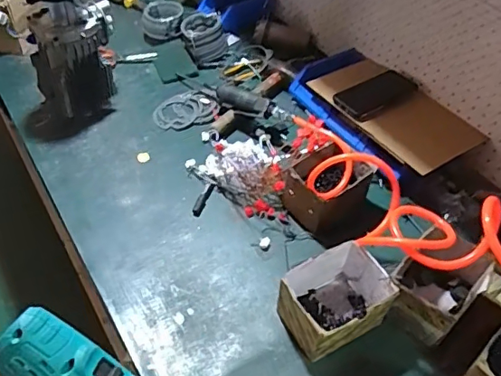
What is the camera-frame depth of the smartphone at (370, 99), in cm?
104.5
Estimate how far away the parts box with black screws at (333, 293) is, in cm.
78.4
